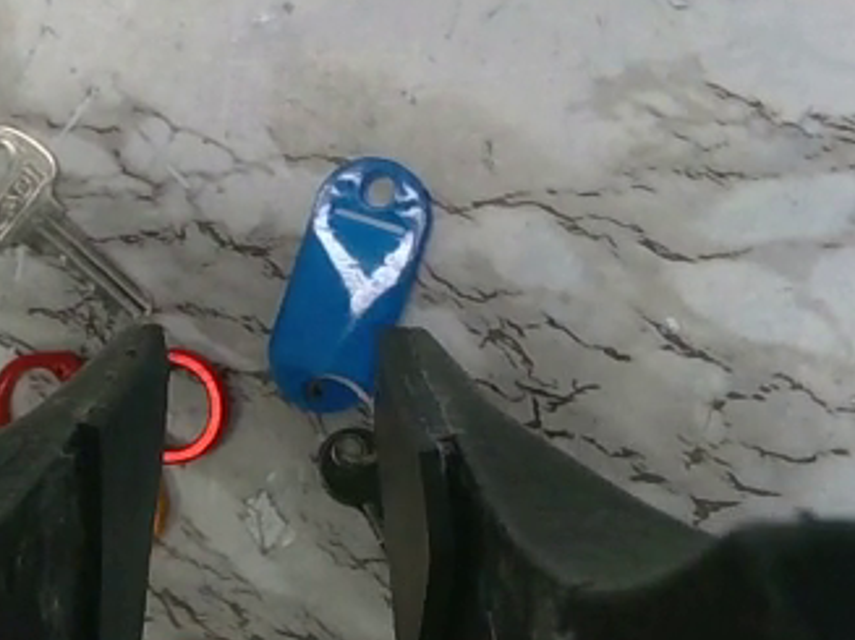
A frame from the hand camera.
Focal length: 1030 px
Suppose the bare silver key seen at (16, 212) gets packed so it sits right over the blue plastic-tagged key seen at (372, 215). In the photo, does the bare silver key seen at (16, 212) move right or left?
right

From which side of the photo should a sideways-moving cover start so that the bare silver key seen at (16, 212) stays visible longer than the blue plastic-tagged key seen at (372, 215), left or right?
right

